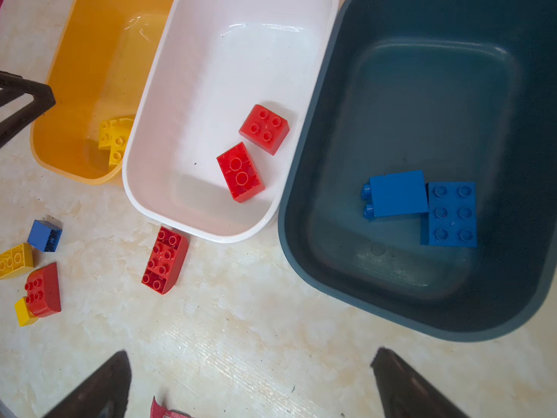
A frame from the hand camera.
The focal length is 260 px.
Q1. Is it untrue that the upright red brick at pixel (x=264, y=128) is not left of the tipped blue brick at pixel (x=397, y=194)?
A1. yes

Q2. Suppose the image is rotated so its right edge becomes the top edge. Would the upright red brick at pixel (x=264, y=128) be below or above the flat blue brick at pixel (x=450, y=213)?
A2. below

Q3. Suppose the camera faces due south. Is the flat blue brick at pixel (x=450, y=213) on the west or east side of the flipped red brick at pixel (x=240, y=173)?
A3. west

Q4. To reach the flipped red brick at pixel (x=240, y=173) starting at the tipped blue brick at pixel (x=397, y=194), which would be the wrong way to move in the image, left or right?
A4. right

